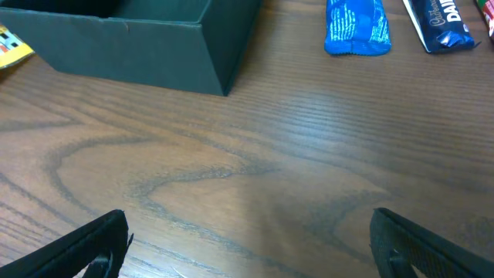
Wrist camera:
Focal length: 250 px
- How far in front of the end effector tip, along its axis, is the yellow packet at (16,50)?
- 9.4 inches
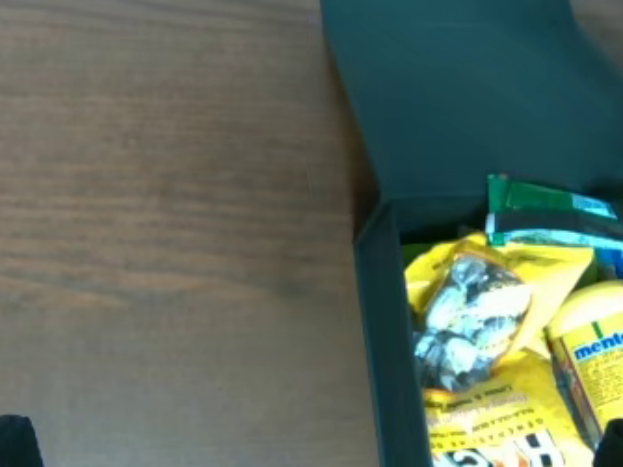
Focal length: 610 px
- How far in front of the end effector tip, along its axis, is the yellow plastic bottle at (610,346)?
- 7.2 inches
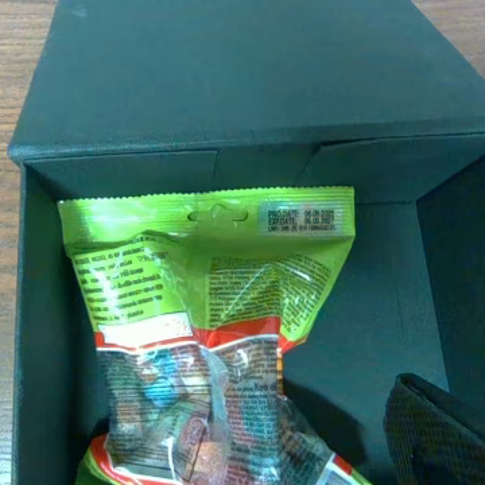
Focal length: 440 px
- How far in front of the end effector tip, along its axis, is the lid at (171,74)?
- 5.5 inches
